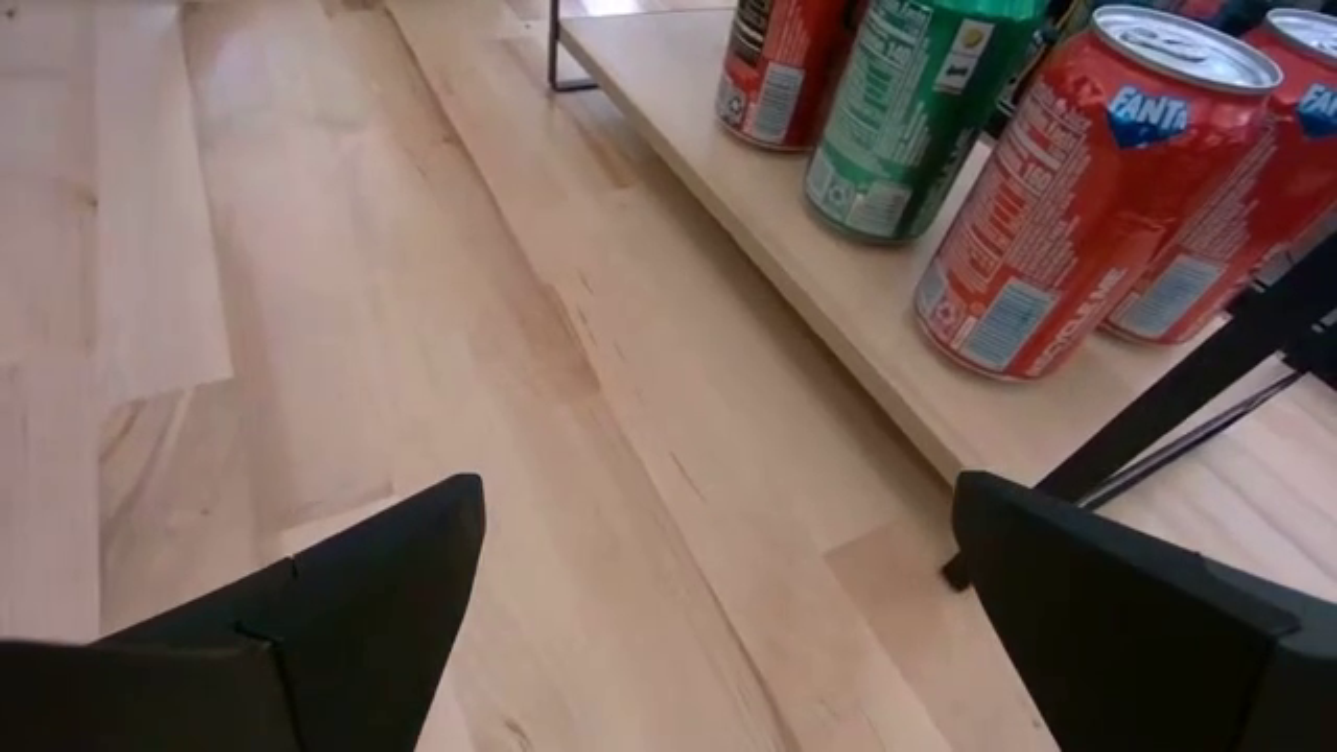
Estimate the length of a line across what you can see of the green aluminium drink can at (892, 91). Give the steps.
Real size ≈ 6.0 cm
Edges: (845, 69), (979, 132)
Apparent size = √((979 - 845)² + (132 - 69)²) = 148 px
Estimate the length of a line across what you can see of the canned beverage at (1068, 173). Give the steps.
Real size ≈ 6.0 cm
Edges: (1011, 125), (1155, 245)
Apparent size = √((1155 - 1011)² + (245 - 125)²) = 187 px
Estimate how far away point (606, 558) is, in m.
0.246
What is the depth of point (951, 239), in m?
0.256
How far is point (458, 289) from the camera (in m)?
0.326
